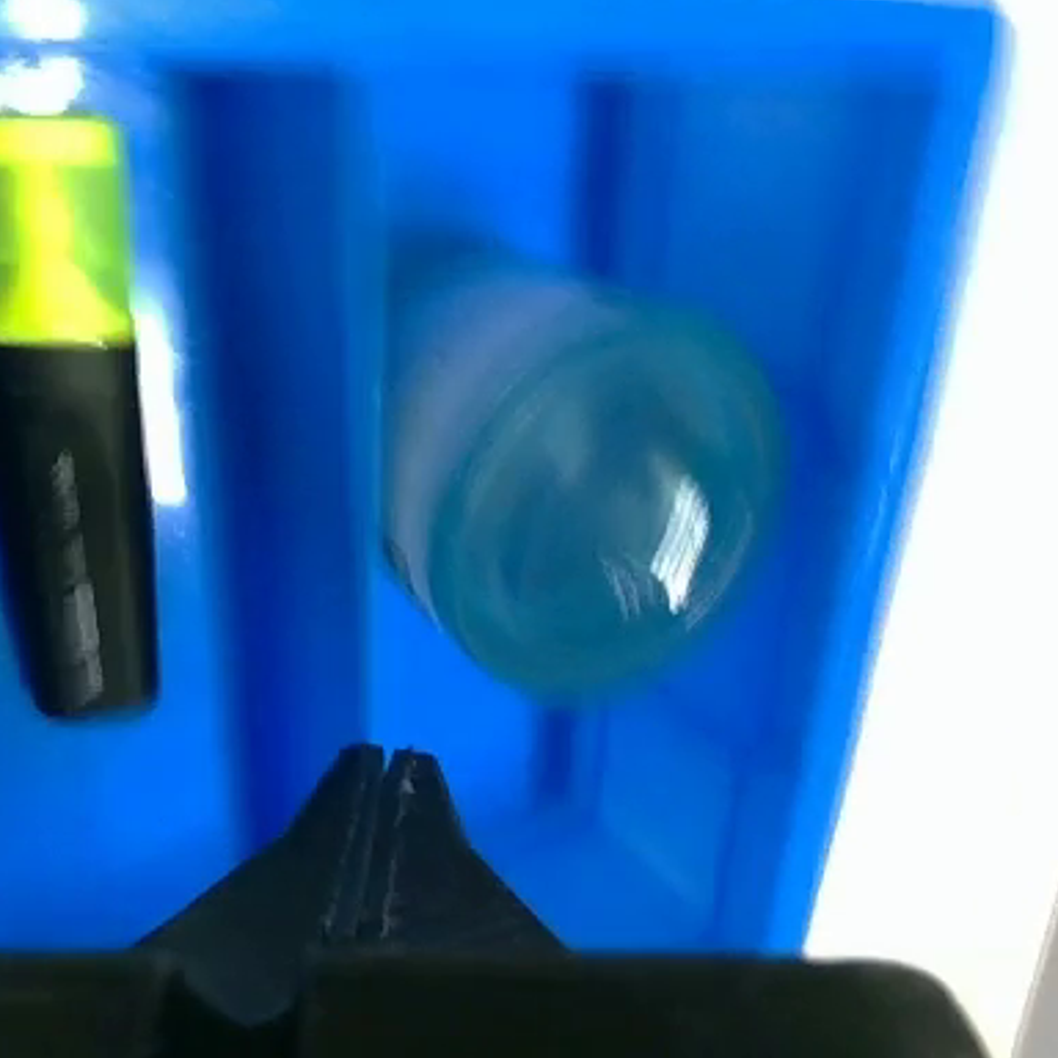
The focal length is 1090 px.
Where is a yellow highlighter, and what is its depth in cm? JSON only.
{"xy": [50, 500], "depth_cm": 18.4}
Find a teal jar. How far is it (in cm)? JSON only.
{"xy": [579, 500], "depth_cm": 16.3}
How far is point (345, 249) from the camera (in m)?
0.153
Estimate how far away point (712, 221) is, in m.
0.190
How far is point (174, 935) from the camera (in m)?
0.085
